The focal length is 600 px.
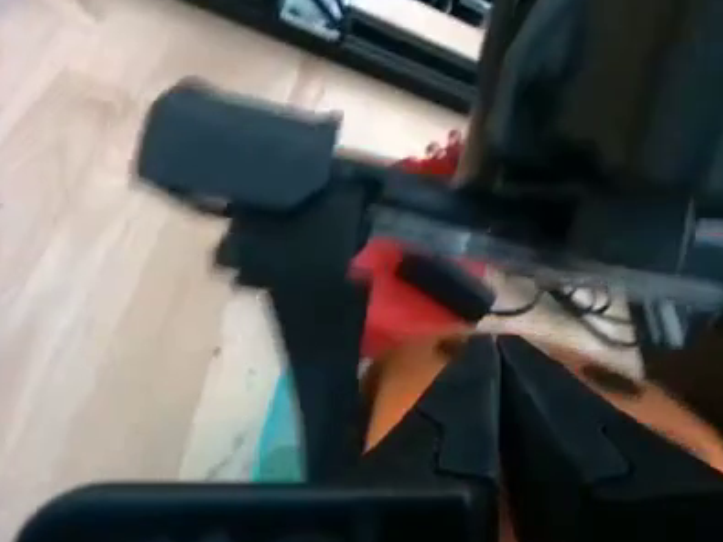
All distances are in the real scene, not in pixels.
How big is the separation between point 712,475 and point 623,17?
6.8cm

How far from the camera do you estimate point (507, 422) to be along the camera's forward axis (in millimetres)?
88

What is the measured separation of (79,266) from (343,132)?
21.8 centimetres

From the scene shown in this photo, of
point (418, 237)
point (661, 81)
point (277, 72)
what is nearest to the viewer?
point (661, 81)

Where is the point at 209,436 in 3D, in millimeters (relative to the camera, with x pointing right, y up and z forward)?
(-71, -79, 296)

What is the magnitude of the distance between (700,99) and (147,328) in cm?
29.4

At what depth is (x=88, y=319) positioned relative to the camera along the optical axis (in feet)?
1.02

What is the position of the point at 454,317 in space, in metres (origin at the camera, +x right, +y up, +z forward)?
(0.056, -0.028, 0.354)

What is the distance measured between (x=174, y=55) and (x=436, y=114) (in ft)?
0.71

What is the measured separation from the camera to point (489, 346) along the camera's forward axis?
0.10 metres

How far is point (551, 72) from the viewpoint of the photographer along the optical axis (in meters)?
0.11

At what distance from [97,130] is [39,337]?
0.14m

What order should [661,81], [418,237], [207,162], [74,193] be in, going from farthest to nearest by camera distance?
1. [74,193]
2. [418,237]
3. [207,162]
4. [661,81]

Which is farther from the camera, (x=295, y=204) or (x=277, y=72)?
(x=277, y=72)

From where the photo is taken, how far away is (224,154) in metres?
0.11

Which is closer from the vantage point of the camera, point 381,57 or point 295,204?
point 295,204

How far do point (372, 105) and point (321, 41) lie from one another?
0.228ft

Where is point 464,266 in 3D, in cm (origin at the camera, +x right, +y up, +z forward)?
(6.1, 0.3, 34.9)

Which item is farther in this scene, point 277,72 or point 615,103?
point 277,72

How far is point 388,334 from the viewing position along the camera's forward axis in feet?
1.10

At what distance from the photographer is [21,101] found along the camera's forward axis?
37.7 cm

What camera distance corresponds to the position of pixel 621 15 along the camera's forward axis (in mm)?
88

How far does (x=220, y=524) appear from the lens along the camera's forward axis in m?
0.04
